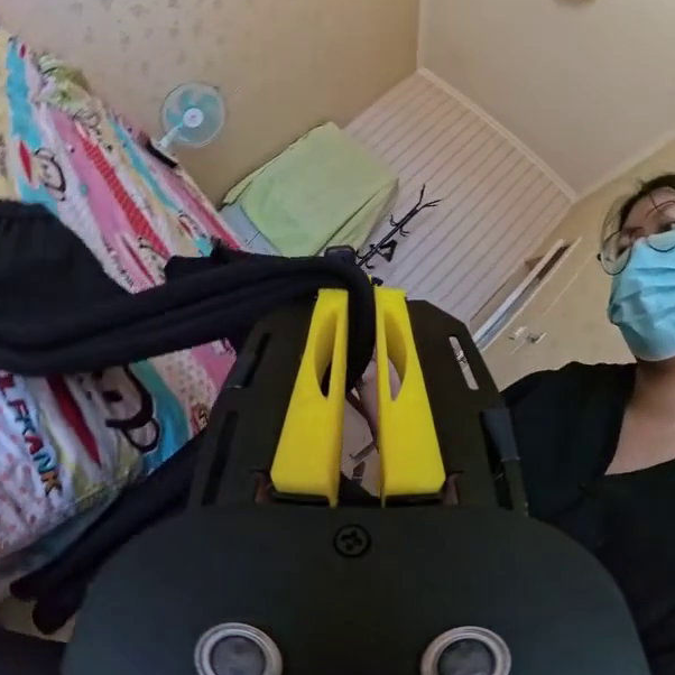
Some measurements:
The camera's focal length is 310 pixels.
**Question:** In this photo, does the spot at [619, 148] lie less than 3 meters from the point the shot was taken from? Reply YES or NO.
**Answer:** YES

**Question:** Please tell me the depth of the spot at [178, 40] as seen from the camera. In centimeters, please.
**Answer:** 103.3

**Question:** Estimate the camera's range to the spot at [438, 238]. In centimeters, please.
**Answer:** 250.6

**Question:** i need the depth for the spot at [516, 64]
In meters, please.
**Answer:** 1.623

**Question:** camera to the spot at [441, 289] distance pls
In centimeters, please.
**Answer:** 255.3

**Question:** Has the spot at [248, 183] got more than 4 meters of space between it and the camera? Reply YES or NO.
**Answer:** NO

